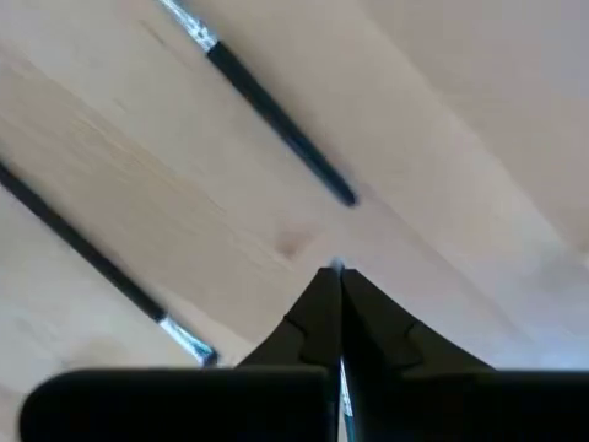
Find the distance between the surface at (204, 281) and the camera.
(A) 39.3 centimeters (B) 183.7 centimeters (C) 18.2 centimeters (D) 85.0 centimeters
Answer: (C) 18.2 centimeters
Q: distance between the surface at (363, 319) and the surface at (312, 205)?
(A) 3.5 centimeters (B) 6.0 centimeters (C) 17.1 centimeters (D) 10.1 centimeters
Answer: (D) 10.1 centimeters
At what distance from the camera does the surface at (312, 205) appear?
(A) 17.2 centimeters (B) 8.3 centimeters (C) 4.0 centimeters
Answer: (A) 17.2 centimeters
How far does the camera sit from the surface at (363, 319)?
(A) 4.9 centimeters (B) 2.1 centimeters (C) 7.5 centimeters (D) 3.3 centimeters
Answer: (C) 7.5 centimeters
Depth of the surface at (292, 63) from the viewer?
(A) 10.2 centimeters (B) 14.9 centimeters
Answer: (B) 14.9 centimeters
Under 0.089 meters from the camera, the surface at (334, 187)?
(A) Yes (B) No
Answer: (B) No
